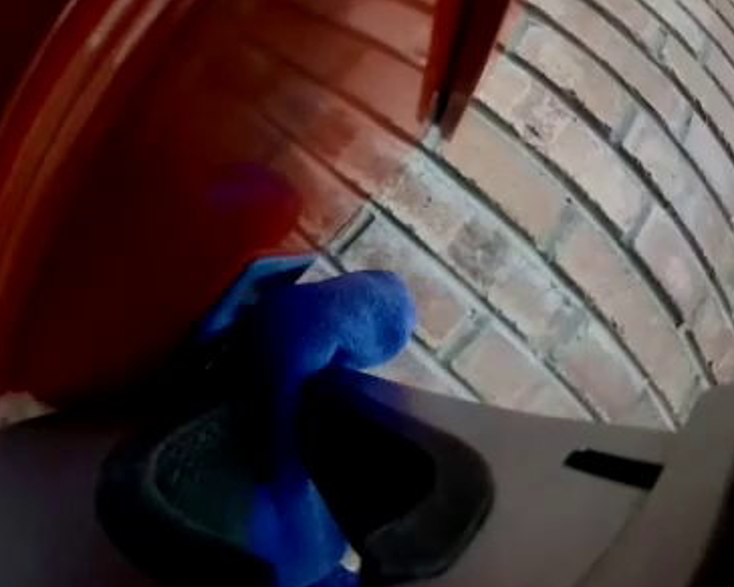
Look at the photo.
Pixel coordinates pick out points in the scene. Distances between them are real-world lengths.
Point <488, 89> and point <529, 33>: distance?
7.3 centimetres
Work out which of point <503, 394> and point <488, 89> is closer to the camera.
Point <488, 89>
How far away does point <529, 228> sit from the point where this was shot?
23.1 centimetres
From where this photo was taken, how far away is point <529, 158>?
22.1 centimetres
